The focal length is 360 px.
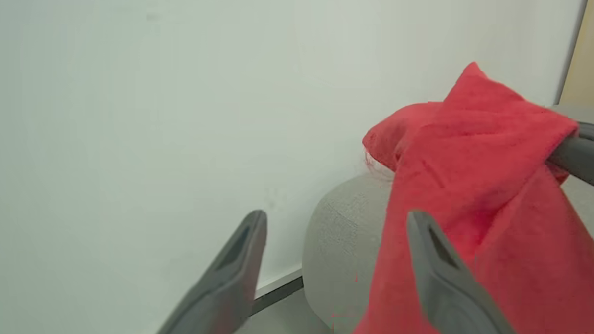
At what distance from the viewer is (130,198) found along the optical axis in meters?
0.557

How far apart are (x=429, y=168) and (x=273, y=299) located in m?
0.692

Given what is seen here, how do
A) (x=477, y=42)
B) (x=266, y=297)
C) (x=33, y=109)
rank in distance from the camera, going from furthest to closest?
(x=477, y=42) → (x=266, y=297) → (x=33, y=109)

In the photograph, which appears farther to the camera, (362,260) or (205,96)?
(205,96)

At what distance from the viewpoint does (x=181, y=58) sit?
0.544 m

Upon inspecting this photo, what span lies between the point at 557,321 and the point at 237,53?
54.7 centimetres

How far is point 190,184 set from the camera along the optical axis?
606 mm

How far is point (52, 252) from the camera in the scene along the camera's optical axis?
51.3cm

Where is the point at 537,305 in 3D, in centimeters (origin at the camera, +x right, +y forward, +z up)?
(12.8, 16.7, -7.3)

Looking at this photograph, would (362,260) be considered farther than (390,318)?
Yes

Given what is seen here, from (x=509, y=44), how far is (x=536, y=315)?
43.24 inches

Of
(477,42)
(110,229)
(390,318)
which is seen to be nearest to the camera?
(390,318)

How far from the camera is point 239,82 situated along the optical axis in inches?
23.88

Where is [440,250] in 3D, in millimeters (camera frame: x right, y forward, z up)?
(39, 90, -22)

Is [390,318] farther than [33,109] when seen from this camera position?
No

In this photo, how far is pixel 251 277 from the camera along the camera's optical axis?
0.314 ft

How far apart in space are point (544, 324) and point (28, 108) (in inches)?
22.07

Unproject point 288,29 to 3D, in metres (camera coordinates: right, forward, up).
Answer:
(-0.011, 0.626, 0.229)

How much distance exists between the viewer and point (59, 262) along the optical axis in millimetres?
522

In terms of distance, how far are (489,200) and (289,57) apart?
0.533 metres

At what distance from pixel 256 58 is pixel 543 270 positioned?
1.758 feet

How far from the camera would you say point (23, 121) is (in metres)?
0.458

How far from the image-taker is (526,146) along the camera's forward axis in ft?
0.535
